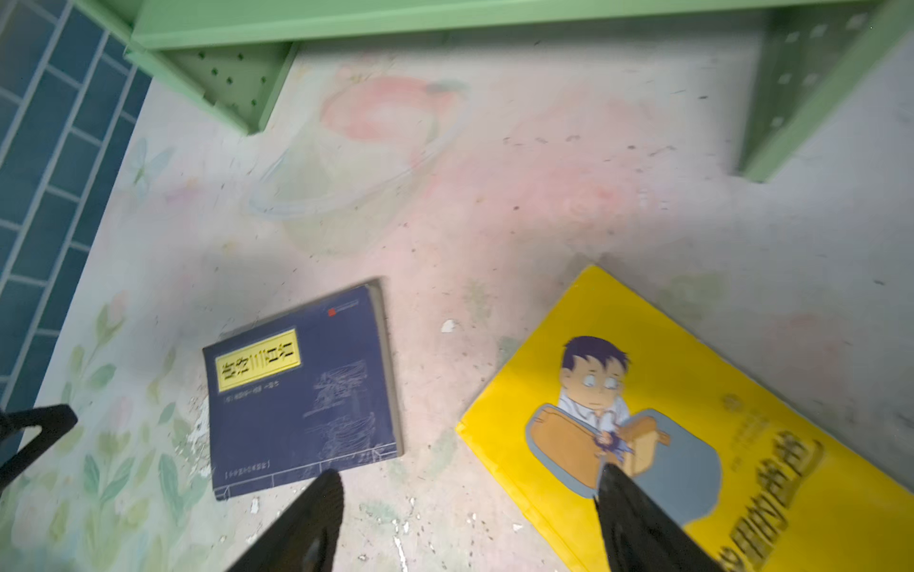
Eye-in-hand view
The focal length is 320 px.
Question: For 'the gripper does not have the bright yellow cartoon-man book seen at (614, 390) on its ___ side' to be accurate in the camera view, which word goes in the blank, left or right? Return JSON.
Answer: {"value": "left"}

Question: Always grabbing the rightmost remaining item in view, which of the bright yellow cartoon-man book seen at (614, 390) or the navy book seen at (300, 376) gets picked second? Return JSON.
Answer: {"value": "the navy book"}

